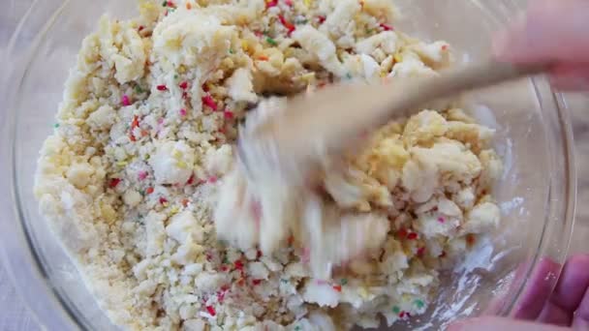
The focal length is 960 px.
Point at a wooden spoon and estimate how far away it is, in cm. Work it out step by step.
Location: (373, 106)
Endpoints: (239, 141), (544, 66)
Size in the image = √((544 - 239)² + (141 - 66)²) = 314 px
Actual size ≈ 14.5 cm
Depth = focal length × actual size / size in the image = 960 × 14.5 / 314 = 44.3 cm
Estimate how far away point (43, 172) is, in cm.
49.8
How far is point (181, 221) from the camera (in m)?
0.49
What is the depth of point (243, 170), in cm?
46.8
